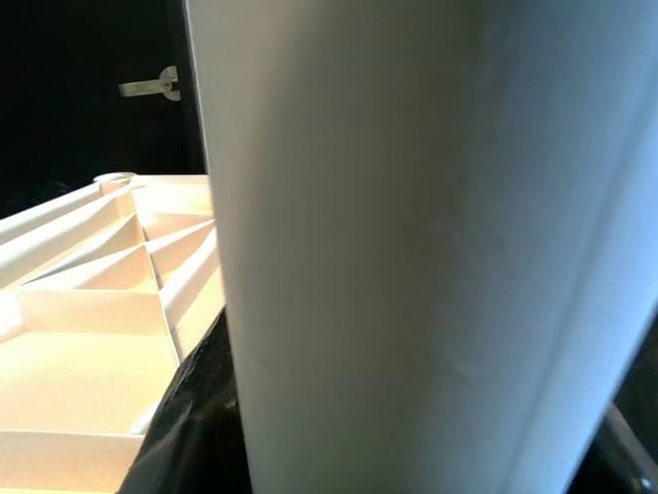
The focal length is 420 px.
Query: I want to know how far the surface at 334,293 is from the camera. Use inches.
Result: 2.1
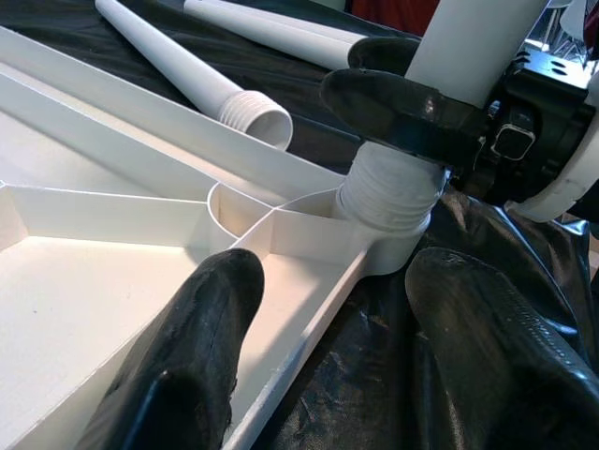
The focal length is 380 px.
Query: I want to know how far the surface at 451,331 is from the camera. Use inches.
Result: 3.1
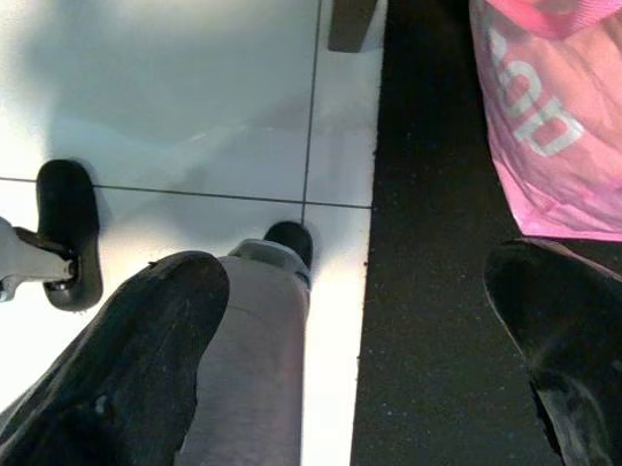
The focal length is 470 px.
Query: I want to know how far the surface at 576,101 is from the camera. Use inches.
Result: 11.7
